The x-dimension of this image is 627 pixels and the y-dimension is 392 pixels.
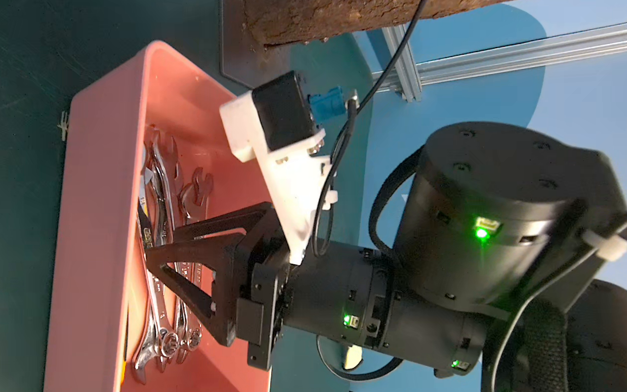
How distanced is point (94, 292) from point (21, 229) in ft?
0.204

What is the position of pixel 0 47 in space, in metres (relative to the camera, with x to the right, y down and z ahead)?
(-0.167, -0.075, 0.158)

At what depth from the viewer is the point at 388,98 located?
31.75 inches

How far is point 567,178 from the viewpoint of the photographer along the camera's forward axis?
14.8 cm

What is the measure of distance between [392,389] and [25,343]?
752mm

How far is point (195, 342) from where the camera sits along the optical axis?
0.287 meters

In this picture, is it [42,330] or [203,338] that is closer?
[42,330]

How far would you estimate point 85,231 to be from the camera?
16.5 centimetres

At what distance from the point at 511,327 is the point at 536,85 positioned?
0.684m

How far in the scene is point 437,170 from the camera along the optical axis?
0.142 m

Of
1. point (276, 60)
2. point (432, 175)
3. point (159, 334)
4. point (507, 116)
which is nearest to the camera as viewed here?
point (432, 175)

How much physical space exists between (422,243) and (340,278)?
5.2 cm

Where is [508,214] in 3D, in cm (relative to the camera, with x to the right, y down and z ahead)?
(7.0, 0.7, 13.7)

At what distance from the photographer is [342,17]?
1.050 feet

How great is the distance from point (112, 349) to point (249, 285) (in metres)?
0.074

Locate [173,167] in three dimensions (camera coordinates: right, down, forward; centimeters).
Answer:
(-11.8, -2.2, 26.4)

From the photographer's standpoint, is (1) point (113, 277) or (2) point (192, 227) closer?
(1) point (113, 277)

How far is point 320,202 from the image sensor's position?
18.4 centimetres

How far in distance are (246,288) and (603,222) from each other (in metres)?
0.151

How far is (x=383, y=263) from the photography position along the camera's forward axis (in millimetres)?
195

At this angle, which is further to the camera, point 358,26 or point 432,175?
point 358,26

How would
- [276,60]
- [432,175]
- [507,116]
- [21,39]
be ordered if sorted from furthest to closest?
[507,116]
[276,60]
[21,39]
[432,175]

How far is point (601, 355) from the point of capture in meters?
0.170
